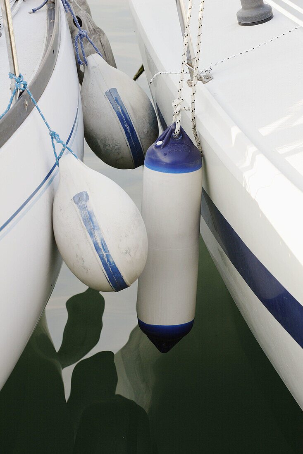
(1) With the gripper opened to 0.4 ft, will the teardrop-shaped fender @ [98, 228] fit between the fingers?
Solution: No.
(2) Please work out how wide the boat fender @ [170, 239] is. Use feet. Just the number.
Solution: 0.4
(3) What's the straight distance from the teardrop-shaped fender @ [98, 228] over to the boat fender @ [170, 239]? Use feet. Just the number.
Solution: 0.8
